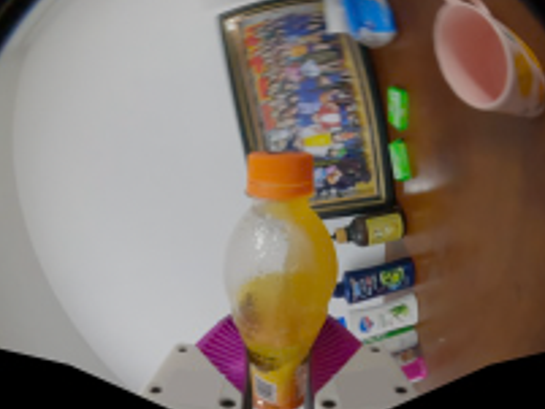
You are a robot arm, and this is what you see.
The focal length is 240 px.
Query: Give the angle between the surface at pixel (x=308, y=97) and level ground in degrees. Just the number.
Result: 79
